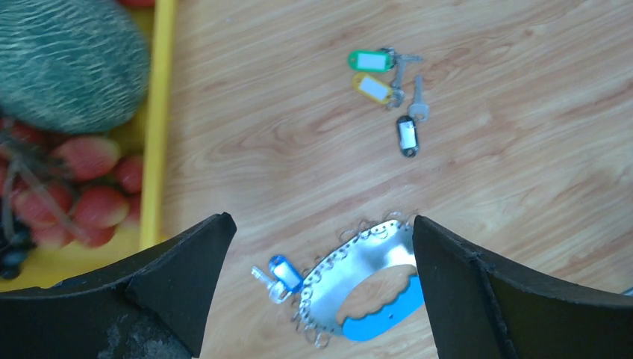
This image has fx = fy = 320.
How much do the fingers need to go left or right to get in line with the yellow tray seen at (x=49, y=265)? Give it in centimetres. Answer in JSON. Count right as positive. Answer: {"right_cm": -27.9}
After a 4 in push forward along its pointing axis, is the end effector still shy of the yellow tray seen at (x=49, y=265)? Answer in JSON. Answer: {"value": false}
